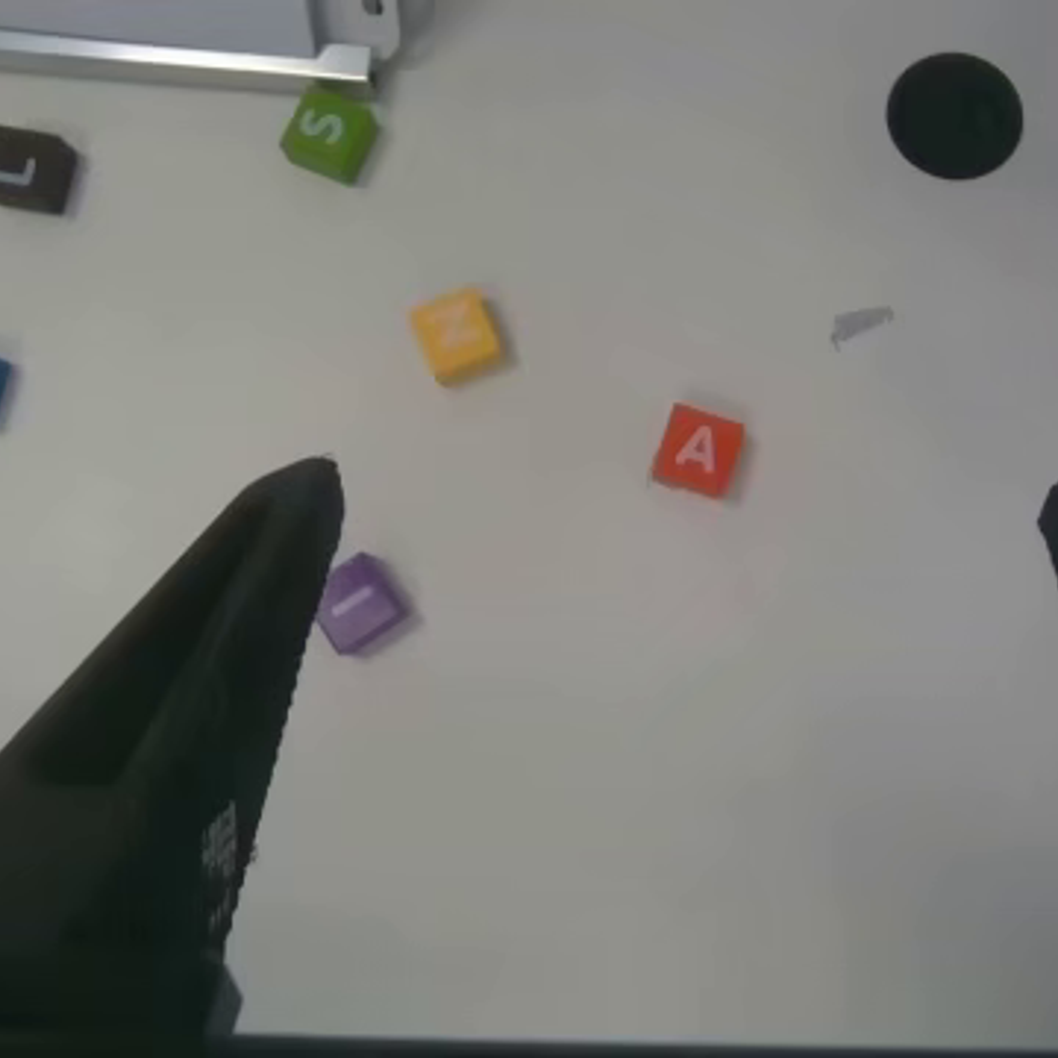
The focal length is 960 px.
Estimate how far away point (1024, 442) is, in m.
0.392
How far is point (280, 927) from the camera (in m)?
0.366
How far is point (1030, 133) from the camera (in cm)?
40.8
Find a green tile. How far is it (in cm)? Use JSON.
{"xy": [333, 127], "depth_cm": 39.0}
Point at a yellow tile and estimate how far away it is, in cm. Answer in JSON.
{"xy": [456, 333], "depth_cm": 38.1}
